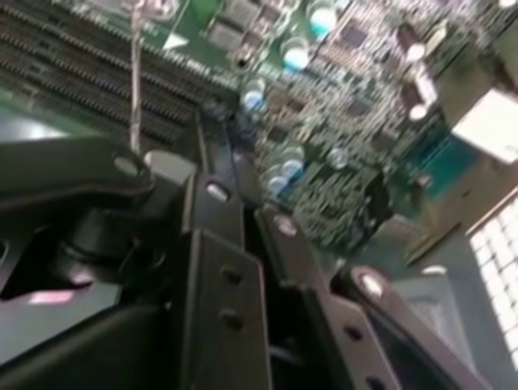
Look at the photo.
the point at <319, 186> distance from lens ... 24.0 cm
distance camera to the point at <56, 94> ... 21.2 cm
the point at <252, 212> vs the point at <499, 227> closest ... the point at <252, 212>
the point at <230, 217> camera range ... 11.5 cm
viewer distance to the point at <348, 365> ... 8.6 cm
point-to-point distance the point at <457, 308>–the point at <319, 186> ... 7.0 cm
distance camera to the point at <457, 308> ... 19.3 cm
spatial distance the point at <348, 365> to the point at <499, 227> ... 12.7 cm
